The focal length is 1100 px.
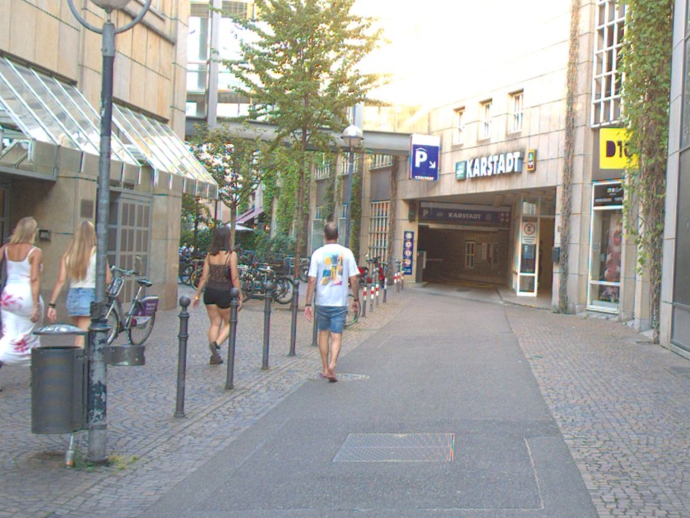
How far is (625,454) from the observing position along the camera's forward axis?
8.27m

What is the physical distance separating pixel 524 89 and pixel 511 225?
1134cm

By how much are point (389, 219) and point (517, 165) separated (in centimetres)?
1425

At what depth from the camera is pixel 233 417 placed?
10555 mm

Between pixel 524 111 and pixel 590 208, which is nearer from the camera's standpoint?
pixel 590 208

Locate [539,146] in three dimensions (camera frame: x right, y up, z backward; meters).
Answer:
(5.47, 3.02, -30.65)

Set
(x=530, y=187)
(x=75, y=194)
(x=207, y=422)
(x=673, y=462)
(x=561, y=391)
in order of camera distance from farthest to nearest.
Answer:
(x=530, y=187)
(x=75, y=194)
(x=561, y=391)
(x=207, y=422)
(x=673, y=462)

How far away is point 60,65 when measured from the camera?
1800 cm

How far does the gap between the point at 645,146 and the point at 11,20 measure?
10574 millimetres

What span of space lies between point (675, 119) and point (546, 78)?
12.6 metres

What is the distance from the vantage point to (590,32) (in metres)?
27.8

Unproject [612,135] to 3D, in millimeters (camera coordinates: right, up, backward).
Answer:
(5524, 2443, -22382)

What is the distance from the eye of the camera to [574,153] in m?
28.3

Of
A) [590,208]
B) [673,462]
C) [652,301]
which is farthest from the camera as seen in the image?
[590,208]

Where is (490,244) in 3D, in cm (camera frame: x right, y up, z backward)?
(624, 61, -4713)

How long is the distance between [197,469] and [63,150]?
8177 mm

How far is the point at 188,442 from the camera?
30.3ft

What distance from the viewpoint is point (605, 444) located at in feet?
28.1

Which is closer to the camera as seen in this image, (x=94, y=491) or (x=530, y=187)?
(x=94, y=491)

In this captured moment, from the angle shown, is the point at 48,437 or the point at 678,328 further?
the point at 678,328

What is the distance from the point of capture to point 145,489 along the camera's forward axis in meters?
7.57

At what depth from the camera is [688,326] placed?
16386mm

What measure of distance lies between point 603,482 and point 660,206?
41.6ft
